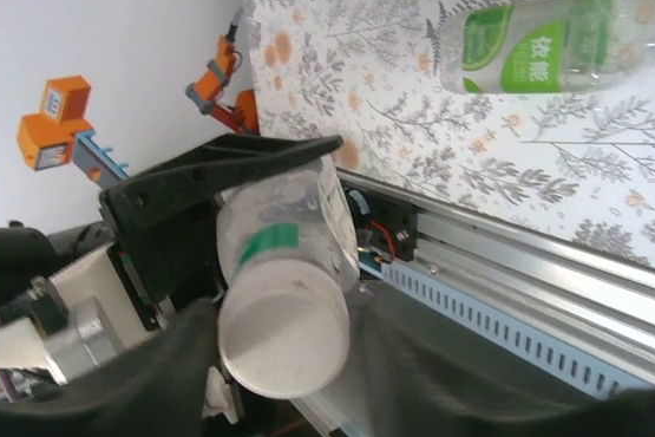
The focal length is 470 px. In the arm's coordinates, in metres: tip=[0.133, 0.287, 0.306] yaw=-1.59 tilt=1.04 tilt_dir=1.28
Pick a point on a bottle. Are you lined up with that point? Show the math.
Bottle: at (587, 39)
Going straight down, the gripper lands: right of the image
Error right in the image ≈ -0.069 m
Error up in the image ≈ 0.043 m
Image right, in the arm's axes = (cos(yaw), sin(yaw)) = (cos(-1.59), sin(-1.59)) = (-0.019, -1.000)
Image up, in the arm's axes = (-sin(yaw), cos(yaw)) = (1.000, -0.019)
Move = error right * image right + error up * image up = -0.069 * (-0.019, -1.000) + 0.043 * (1.000, -0.019) = (0.044, 0.068) m
Target = tip + move = (0.133, 0.287) + (0.044, 0.068) = (0.177, 0.355) m
Length of the move = sqrt(0.044^2 + 0.068^2) = 0.081 m
Lined up (within 0.02 m)? 0.081 >= 0.02, so no
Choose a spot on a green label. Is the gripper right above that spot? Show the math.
Green label: at (274, 236)
Going straight down, the gripper lands: right of the image
Error right in the image ≈ -0.026 m
Error up in the image ≈ 0.009 m
Image right, in the arm's axes = (cos(yaw), sin(yaw)) = (cos(-1.59), sin(-1.59)) = (-0.019, -1.000)
Image up, in the arm's axes = (-sin(yaw), cos(yaw)) = (1.000, -0.019)
Move = error right * image right + error up * image up = -0.026 * (-0.019, -1.000) + 0.009 * (1.000, -0.019) = (0.009, 0.026) m
Target = tip + move = (0.133, 0.287) + (0.009, 0.026) = (0.142, 0.313) m
Length of the move = sqrt(0.009^2 + 0.026^2) = 0.028 m
Lined up (within 0.02 m)? 0.028 >= 0.02, so no
